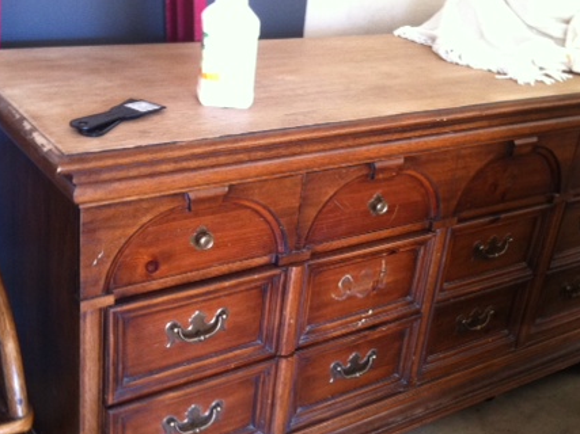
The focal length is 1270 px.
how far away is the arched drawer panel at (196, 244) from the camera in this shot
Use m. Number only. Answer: 2.05
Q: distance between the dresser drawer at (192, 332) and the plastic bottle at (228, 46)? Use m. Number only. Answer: 0.48
